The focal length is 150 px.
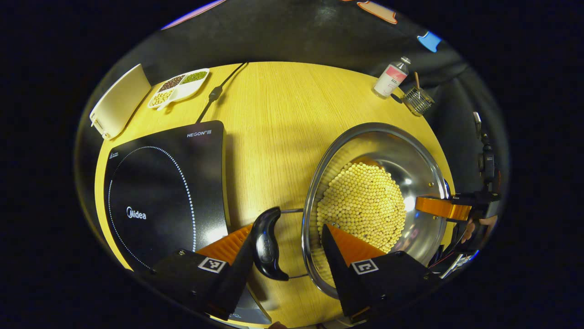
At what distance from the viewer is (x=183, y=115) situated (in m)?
0.208

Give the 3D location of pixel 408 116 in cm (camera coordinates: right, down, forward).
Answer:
(37.2, -17.7, 33.4)

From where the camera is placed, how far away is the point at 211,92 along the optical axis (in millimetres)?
206

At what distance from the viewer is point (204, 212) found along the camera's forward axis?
117 mm

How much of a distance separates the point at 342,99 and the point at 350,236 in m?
0.305

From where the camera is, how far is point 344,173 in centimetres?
19.3

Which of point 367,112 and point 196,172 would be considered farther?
point 367,112

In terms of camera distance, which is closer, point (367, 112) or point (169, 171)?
point (169, 171)

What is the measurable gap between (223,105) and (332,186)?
242 millimetres

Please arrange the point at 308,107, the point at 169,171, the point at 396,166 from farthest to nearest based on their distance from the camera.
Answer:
the point at 308,107, the point at 396,166, the point at 169,171

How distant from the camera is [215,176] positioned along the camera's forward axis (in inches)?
5.23

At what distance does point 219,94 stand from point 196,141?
13.7 centimetres

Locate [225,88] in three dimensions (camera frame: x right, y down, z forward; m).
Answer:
(-0.140, -0.183, 0.250)

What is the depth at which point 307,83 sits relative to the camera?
291 mm

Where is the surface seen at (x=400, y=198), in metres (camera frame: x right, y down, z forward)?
(0.185, 0.064, 0.194)

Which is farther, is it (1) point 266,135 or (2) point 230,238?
(1) point 266,135

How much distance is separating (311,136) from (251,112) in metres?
0.113

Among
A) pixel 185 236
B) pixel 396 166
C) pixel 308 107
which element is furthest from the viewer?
pixel 308 107

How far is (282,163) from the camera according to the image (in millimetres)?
201

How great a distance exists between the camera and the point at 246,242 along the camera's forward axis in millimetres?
102

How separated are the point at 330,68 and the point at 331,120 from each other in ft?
0.890

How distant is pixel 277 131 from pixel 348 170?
126 millimetres

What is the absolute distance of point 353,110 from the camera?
0.277 m
